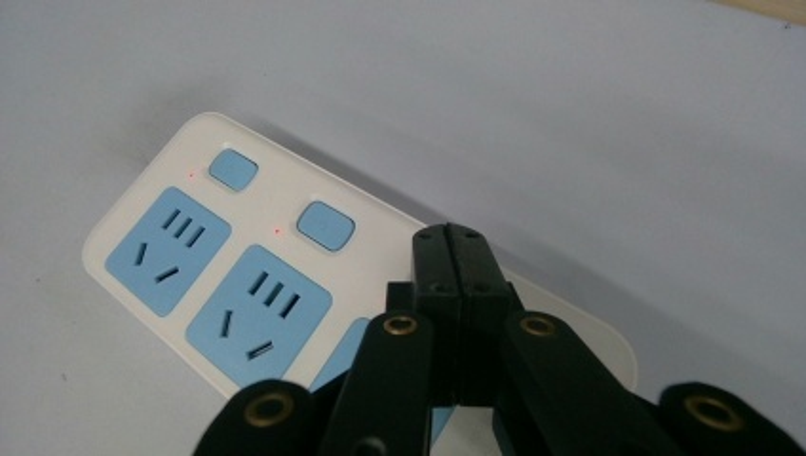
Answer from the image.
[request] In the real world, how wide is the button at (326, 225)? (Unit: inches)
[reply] 0.4 in
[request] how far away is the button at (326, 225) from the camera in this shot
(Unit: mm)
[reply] 124 mm
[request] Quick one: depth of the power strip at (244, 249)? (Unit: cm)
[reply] 12.6 cm
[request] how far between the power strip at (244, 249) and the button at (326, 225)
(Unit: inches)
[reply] 1.0 in
